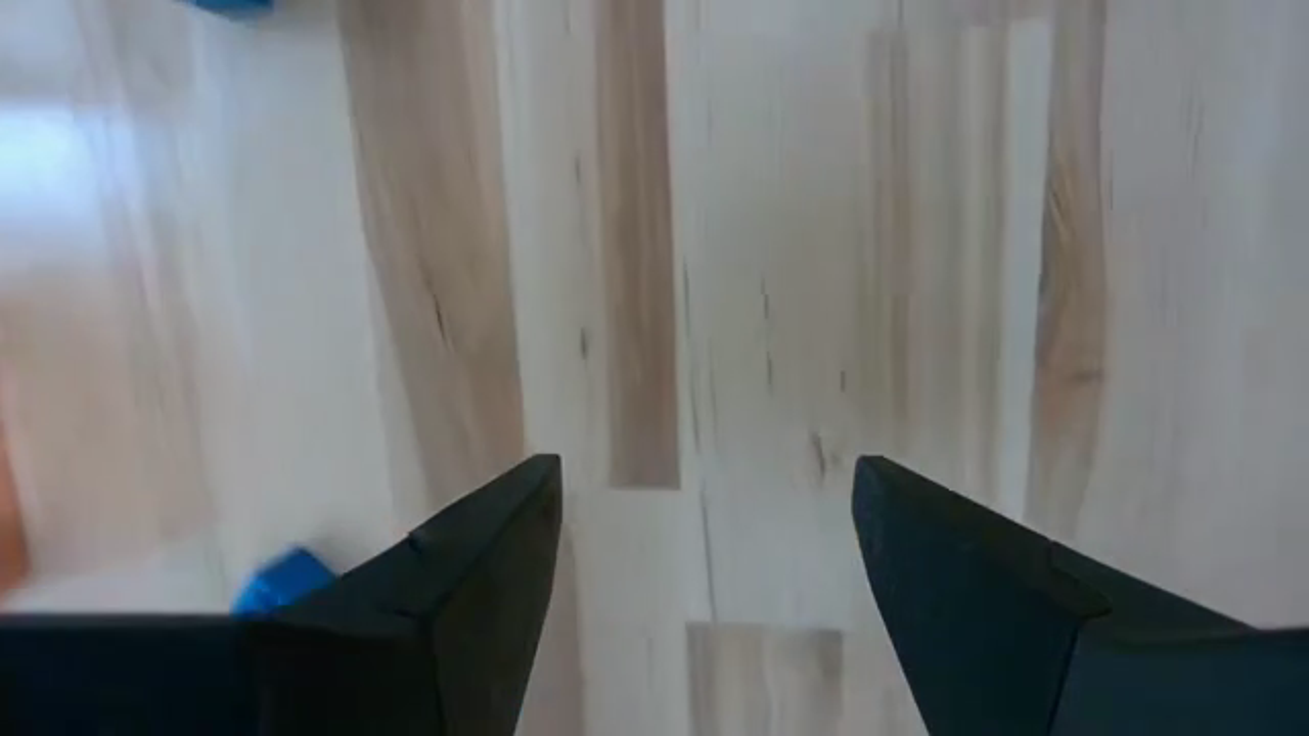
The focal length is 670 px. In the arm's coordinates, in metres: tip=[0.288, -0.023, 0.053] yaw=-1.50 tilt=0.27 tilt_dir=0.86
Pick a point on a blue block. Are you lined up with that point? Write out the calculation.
Blue block: at (293, 575)
Spot straight below the gripper: (750, 402)
Gap right in the picture ≈ -0.139 m
Gap up in the picture ≈ -0.057 m
Picture right, in the arm's axes = (cos(yaw), sin(yaw)) = (cos(-1.50), sin(-1.50)) = (0.071, -0.997)
Picture up, in the arm's axes = (-sin(yaw), cos(yaw)) = (0.997, 0.071)
Move = gap right × picture right + gap up × picture up = -0.139 × (0.071, -0.997) + (-0.057) × (0.997, 0.071) = (-0.067, 0.135) m
Target = tip + move = (0.288, -0.023) + (-0.067, 0.135) = (0.221, 0.112) m
Distance to move = √((-0.067)² + 0.135²) = 0.151 m
Lined up (within 0.02 m)? 0.151 ≥ 0.02, so no
